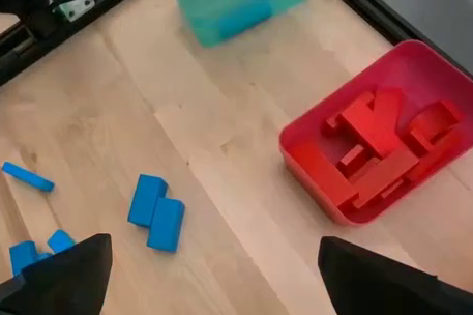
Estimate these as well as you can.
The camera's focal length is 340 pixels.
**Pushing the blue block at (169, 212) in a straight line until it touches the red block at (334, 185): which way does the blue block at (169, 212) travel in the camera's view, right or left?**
right

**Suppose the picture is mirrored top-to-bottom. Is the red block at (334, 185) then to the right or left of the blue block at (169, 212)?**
right

